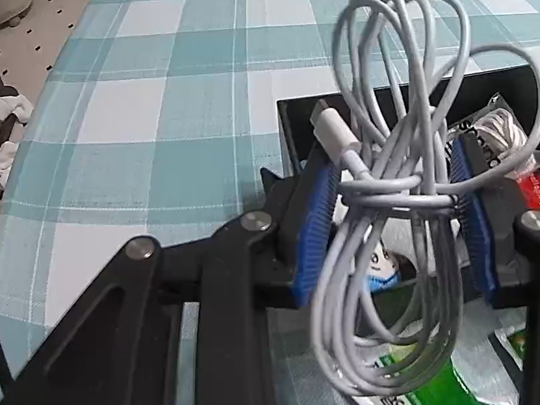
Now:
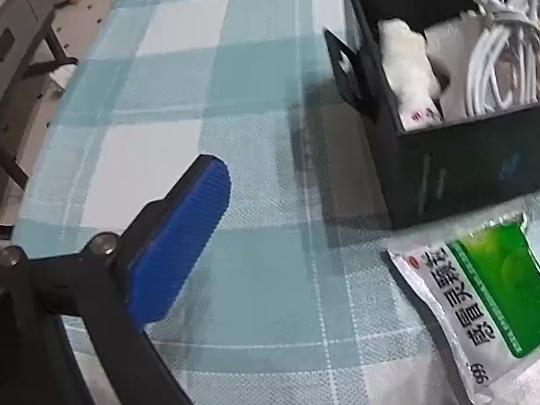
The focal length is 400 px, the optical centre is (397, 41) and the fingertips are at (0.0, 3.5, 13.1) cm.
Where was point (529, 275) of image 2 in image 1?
[452, 385]
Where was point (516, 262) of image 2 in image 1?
[442, 377]
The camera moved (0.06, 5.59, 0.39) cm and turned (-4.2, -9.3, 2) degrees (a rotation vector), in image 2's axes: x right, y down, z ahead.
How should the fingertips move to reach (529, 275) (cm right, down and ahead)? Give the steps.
Match in image 1: (452, 385)
Lens distortion: too large to triangulate
Depth ≈ 13.7 cm
Right of the camera ≈ 5.4 cm
Down from the camera ≈ 9.5 cm
Offset = (right, down, depth) - fingertips = (5.4, 9.5, 13.7) - (0.0, 3.5, 13.1) = (5.4, 6.0, 0.6) cm
Would the fingertips close on that exact spot? no
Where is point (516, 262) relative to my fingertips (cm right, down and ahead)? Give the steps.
Match in image 1: (442, 377)
Lens distortion: too large to triangulate
Depth ≈ 14.1 cm
Right of the camera ≈ 4.9 cm
Down from the camera ≈ 9.1 cm
Offset = (right, down, depth) - fingertips = (4.9, 9.1, 14.1) - (0.0, 3.5, 13.1) = (4.9, 5.6, 1.0) cm
Would the fingertips close on that exact spot? no
